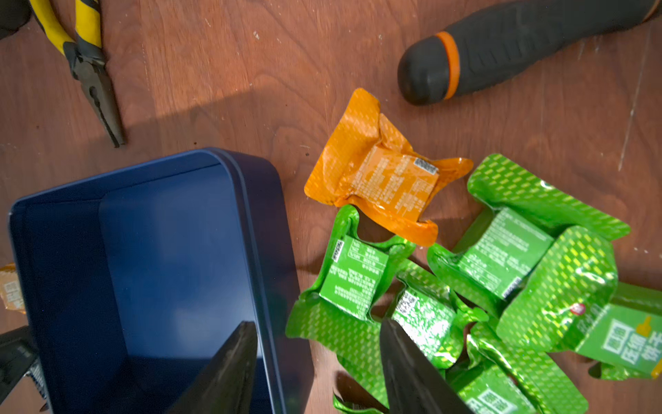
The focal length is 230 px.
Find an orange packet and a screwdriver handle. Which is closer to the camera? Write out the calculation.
Orange packet: at (371, 173), depth ~ 14.4 cm
Screwdriver handle: at (490, 45), depth ~ 11.3 cm
Depths: 11.3 < 14.4
Closer to the camera: screwdriver handle
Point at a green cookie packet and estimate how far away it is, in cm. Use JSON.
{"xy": [486, 388], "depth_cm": 13.7}
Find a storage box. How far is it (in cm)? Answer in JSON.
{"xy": [152, 249], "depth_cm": 20.7}
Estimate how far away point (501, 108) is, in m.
0.14
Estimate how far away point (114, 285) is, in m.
0.22
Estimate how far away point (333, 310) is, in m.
0.15
